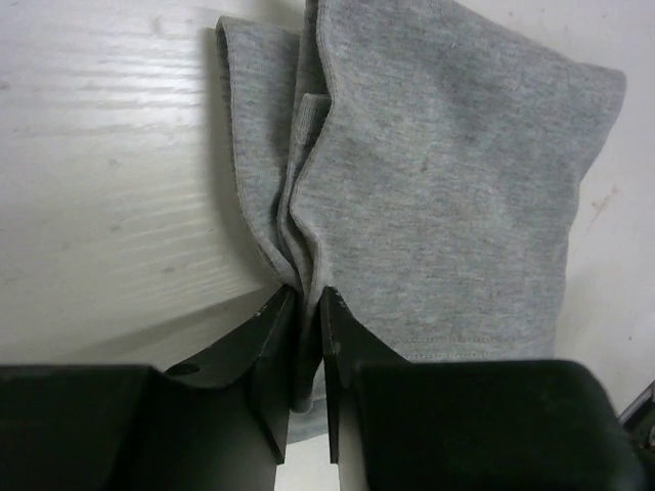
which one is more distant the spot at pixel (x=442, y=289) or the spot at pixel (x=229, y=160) The spot at pixel (x=442, y=289).
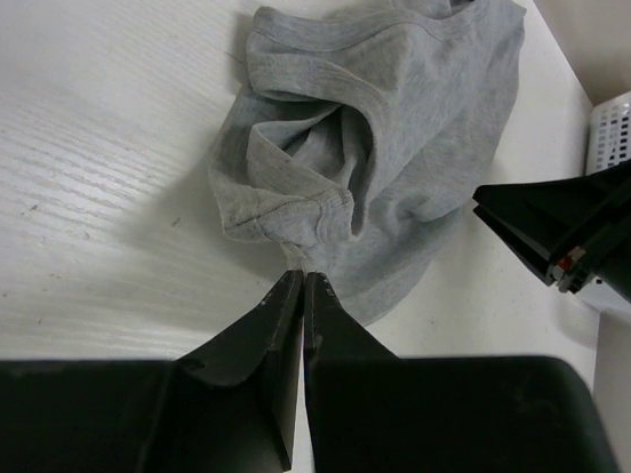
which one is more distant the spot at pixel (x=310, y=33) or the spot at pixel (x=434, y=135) The spot at pixel (x=434, y=135).
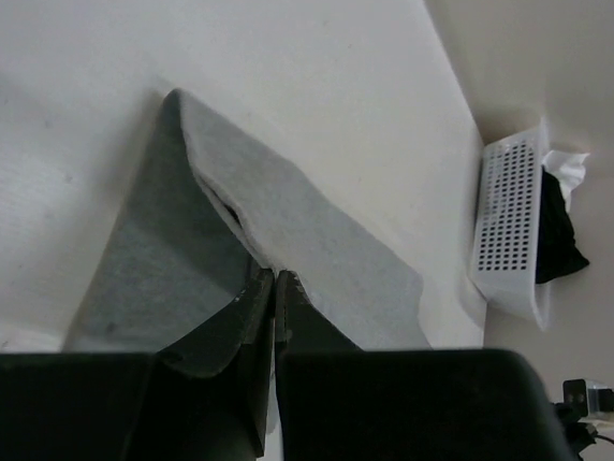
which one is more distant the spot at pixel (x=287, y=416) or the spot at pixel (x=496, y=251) The spot at pixel (x=496, y=251).
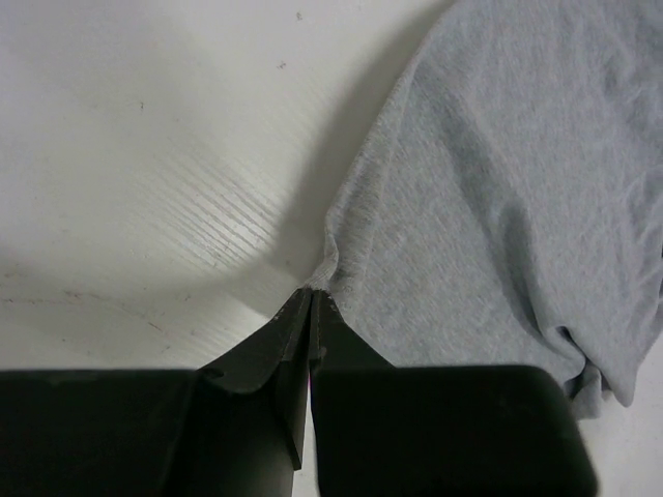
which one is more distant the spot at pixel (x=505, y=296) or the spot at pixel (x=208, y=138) The spot at pixel (x=505, y=296).
